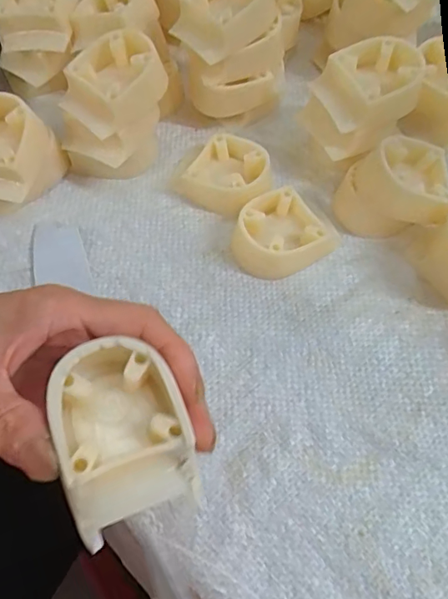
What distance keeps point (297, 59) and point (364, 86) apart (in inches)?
4.56

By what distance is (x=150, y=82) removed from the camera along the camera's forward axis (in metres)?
0.294

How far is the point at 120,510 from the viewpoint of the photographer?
0.559 feet

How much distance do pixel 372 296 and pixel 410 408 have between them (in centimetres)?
6.7

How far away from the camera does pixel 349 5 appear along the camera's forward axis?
345 millimetres

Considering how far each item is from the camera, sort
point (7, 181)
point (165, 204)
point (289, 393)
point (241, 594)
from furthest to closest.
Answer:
point (165, 204) → point (7, 181) → point (289, 393) → point (241, 594)

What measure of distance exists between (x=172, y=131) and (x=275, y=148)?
0.240 ft

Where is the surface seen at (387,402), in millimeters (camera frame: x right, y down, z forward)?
(87, 54, 261)

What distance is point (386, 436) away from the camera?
0.252 m

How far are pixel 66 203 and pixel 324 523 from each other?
23.9 cm

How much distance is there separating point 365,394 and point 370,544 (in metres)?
0.072

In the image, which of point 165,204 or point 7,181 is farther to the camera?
point 165,204

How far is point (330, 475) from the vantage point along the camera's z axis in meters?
0.243

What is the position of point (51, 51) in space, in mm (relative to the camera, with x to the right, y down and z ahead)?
(-115, -165, 332)

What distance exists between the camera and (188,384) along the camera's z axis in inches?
7.17

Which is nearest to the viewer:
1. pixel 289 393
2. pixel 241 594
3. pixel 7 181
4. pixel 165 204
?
pixel 241 594

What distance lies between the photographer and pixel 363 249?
0.308 m

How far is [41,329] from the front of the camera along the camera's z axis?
7.42 inches

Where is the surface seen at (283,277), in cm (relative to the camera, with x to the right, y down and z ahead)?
(3.5, -1.3, 29.6)

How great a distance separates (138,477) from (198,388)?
0.038m

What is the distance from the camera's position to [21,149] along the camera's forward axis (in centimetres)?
28.6

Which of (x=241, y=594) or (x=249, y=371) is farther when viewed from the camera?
(x=249, y=371)

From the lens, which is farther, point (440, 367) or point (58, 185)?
point (58, 185)
